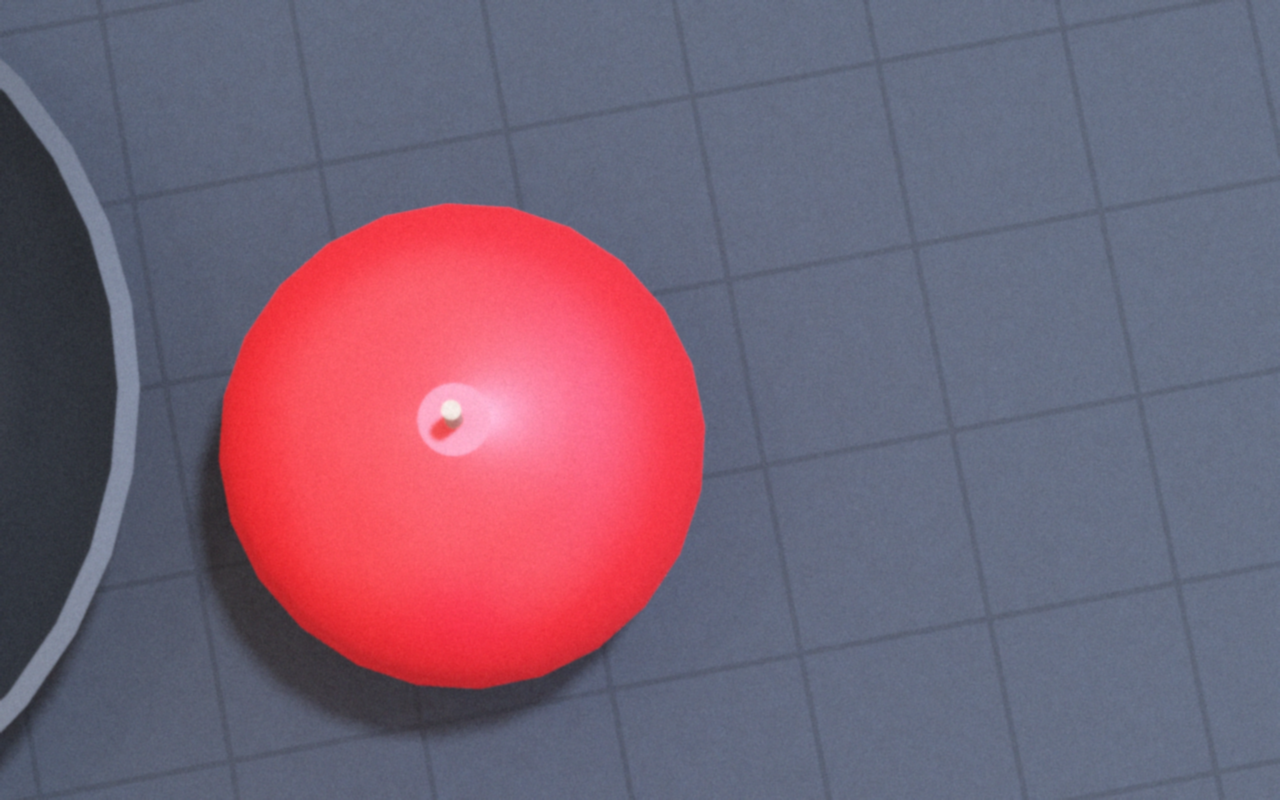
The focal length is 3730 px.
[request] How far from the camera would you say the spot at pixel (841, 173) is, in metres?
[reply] roughly 0.552 metres
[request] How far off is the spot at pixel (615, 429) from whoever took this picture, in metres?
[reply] roughly 0.491 metres
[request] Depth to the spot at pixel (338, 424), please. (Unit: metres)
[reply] roughly 0.487 metres
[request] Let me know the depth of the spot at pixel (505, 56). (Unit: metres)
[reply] roughly 0.554 metres
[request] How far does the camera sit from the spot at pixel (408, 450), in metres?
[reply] roughly 0.485 metres
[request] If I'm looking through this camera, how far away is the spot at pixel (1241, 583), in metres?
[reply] roughly 0.545 metres
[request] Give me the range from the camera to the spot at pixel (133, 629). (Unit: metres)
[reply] roughly 0.543 metres
